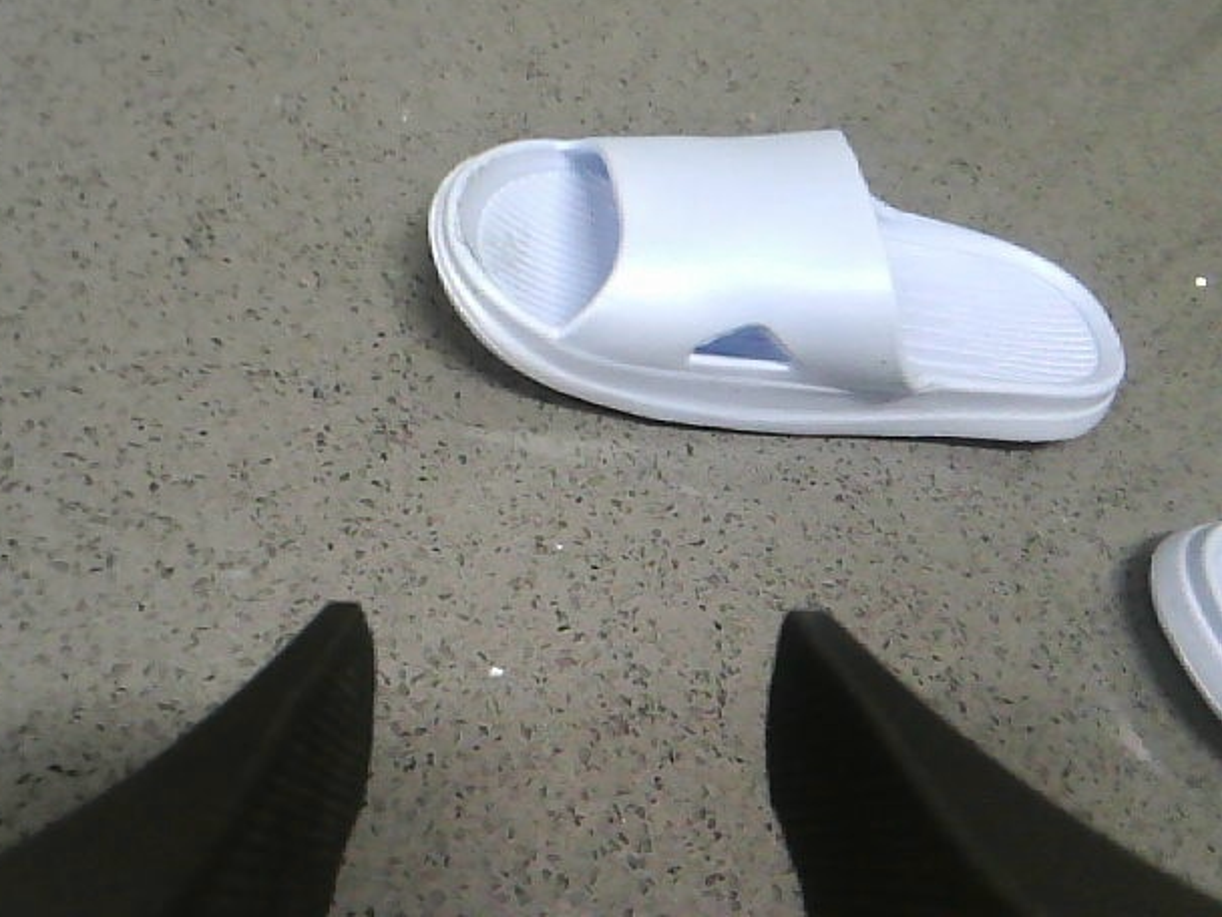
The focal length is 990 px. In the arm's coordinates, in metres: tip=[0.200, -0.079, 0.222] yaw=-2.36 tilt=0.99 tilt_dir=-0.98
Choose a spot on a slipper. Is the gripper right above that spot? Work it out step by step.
Slipper: pixel (668, 278)
Spot straight below the gripper: (402, 854)
Gap right in the image ≈ 0.047 m
Gap up in the image ≈ 0.134 m
Image right, in the arm's axes = (cos(yaw), sin(yaw)) = (cos(-2.36), sin(-2.36)) = (-0.710, -0.704)
Image up, in the arm's axes = (-sin(yaw), cos(yaw)) = (0.704, -0.710)
Move = gap right × image right + gap up × image up = 0.047 × (-0.710, -0.704) + 0.134 × (0.704, -0.710) = (0.061, -0.128) m
Goal = tip + move = (0.200, -0.079) + (0.061, -0.128) = (0.261, -0.207) m
Distance to move = √(0.061² + (-0.128)²) = 0.142 m
Lined up (within 0.02 m)? 0.142 ≥ 0.02, so no
